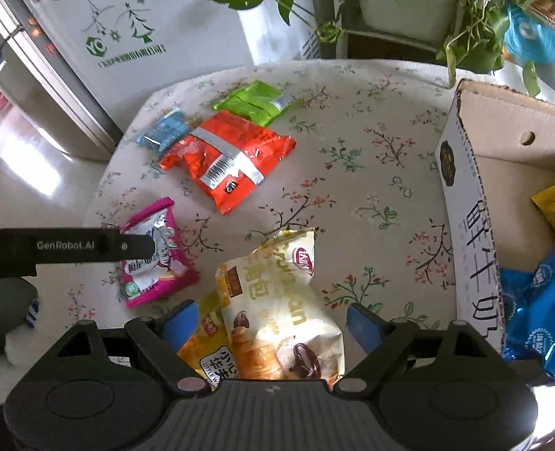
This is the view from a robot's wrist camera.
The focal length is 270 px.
> Give a pixel on the open cardboard box, and its distance along the optical axis in cm. Format: JSON
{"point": [470, 196], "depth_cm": 14.8}
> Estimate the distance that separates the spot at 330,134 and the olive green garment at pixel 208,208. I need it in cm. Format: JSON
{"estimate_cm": null}
